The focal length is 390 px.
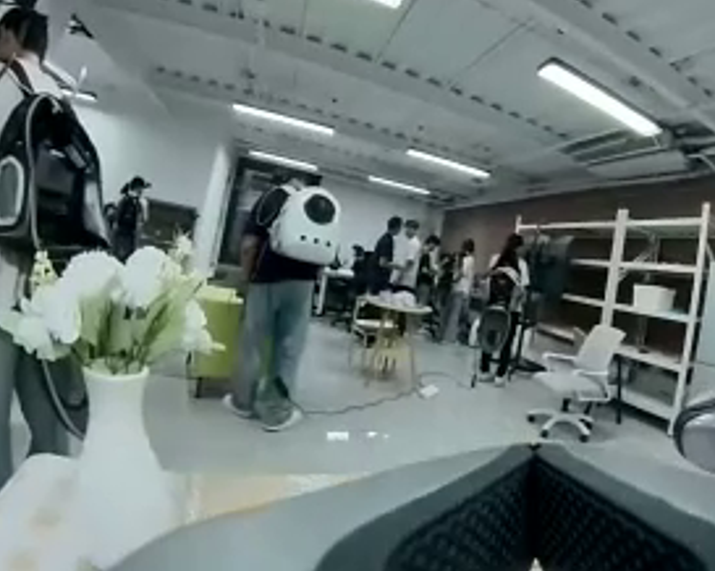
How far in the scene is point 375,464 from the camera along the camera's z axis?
2150 mm

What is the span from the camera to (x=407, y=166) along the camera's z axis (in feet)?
17.238

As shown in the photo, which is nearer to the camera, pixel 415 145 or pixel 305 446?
pixel 305 446

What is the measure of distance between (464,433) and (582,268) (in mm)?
2414

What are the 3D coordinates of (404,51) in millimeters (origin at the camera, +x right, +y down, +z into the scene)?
(273, -1939, 2979)

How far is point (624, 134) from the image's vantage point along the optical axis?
297.5 cm

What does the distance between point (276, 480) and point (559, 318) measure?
420.6cm

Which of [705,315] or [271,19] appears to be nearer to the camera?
[705,315]

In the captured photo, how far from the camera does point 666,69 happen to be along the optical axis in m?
1.838

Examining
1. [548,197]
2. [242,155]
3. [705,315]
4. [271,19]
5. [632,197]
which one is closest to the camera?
[705,315]

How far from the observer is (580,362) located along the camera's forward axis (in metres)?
2.654

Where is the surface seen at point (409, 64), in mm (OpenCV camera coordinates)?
(348, -1943, 3182)

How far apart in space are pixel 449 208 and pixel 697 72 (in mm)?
3837

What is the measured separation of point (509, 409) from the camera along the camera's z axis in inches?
118.45

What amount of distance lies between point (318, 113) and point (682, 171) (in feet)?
14.187

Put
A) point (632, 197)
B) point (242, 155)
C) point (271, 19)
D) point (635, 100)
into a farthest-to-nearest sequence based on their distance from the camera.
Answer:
point (242, 155) → point (632, 197) → point (271, 19) → point (635, 100)

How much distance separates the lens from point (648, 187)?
3250mm

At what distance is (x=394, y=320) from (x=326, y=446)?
63.03 inches

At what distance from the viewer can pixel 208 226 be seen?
5467mm

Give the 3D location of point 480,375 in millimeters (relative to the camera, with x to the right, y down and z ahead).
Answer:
(1192, 945, 3837)

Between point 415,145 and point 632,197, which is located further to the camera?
point 415,145

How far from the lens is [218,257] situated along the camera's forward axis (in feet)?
19.032

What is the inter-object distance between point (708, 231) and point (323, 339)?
4144 millimetres
